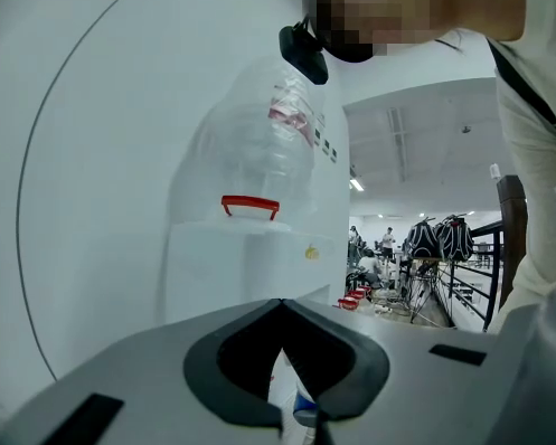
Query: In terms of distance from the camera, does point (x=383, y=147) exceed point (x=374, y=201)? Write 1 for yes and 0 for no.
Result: 0
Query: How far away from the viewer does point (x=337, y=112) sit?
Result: Maybe 119.7 centimeters.
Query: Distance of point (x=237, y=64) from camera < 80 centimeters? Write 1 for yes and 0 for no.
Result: 1
